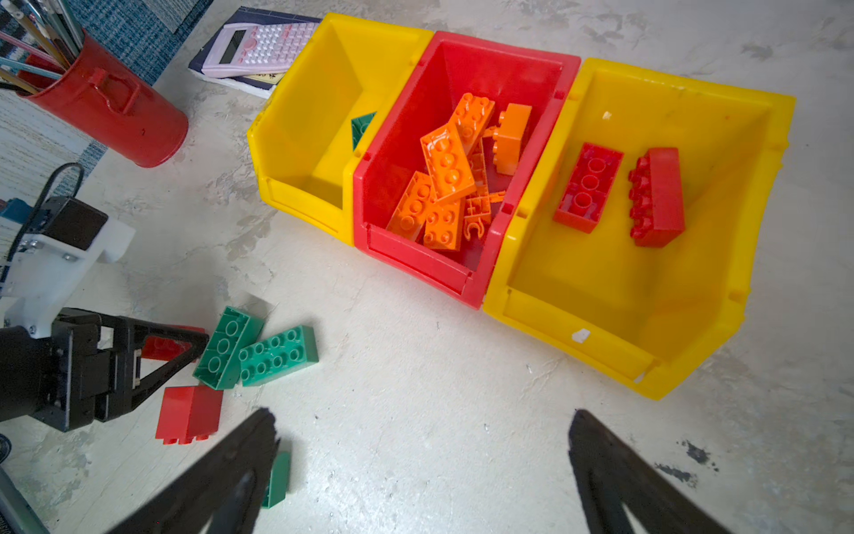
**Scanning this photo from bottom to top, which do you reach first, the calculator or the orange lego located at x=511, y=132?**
the orange lego

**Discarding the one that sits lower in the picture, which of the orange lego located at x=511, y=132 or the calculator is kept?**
the calculator

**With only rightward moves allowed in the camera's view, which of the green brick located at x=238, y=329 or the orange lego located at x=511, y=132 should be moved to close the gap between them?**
the green brick

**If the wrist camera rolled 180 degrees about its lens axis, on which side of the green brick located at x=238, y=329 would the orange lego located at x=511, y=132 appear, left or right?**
left

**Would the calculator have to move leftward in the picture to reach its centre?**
no

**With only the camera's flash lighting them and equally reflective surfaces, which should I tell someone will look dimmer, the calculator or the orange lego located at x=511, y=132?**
the calculator

